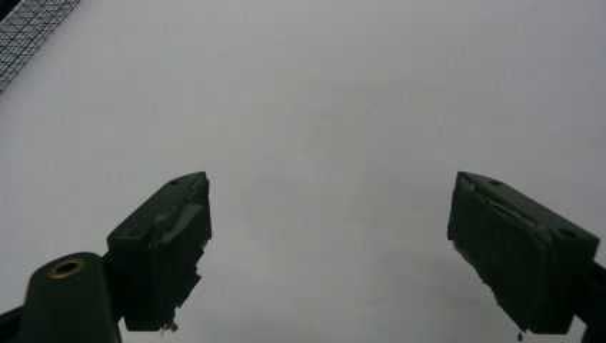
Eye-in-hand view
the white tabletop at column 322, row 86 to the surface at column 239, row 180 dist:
3.2 in
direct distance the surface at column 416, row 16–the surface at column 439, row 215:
5.4 in
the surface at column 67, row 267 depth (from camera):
2.5 in
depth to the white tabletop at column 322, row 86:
7.9 in
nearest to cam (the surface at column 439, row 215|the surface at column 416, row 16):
the surface at column 439, row 215
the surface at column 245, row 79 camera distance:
8.9 in
